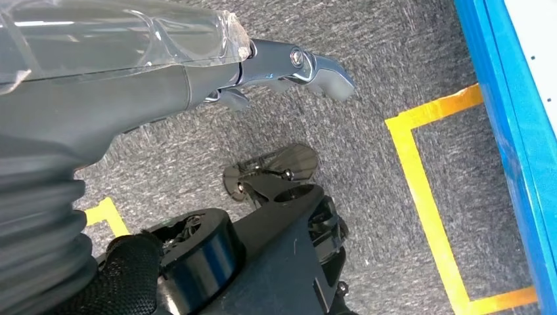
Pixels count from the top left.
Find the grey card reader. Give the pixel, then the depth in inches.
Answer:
Not in the image
Roughly how far is pixel (x=181, y=144) from the floor at (x=367, y=118) in the actual scene?
Answer:
12.0 inches
